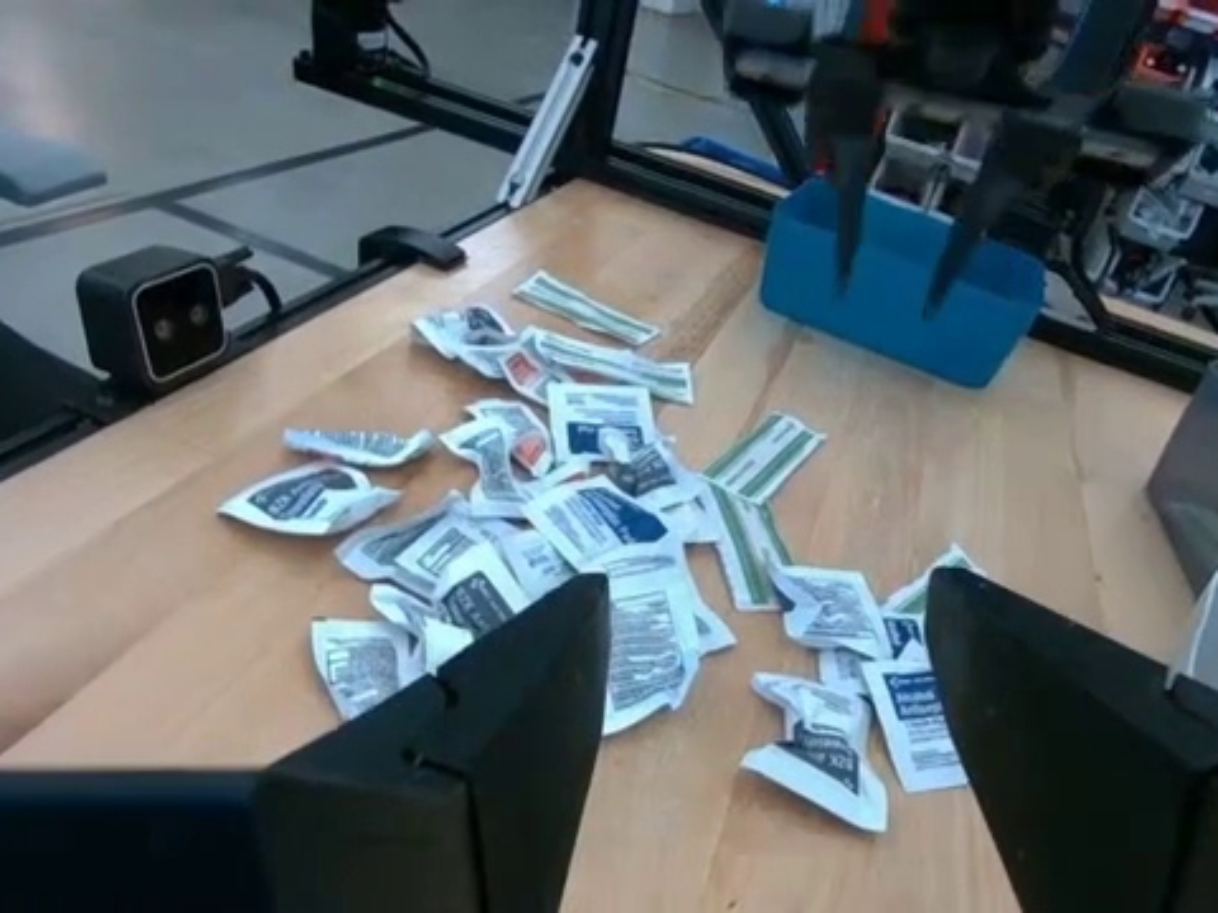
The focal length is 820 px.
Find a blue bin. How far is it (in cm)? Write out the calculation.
Pixel: (955, 343)
Edge pixels: (769, 232), (1025, 331)
Size in the image = √((1025 - 769)² + (331 - 232)²) = 274 px
Real size ≈ 17.8 cm
Distance from the camera = focal length × real size / size in the image = 820 × 17.8 / 274 = 53.3 cm
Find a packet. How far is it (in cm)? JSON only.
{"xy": [318, 498], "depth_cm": 31.7}
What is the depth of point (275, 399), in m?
0.369
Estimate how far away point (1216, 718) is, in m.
0.064
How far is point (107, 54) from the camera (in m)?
3.002
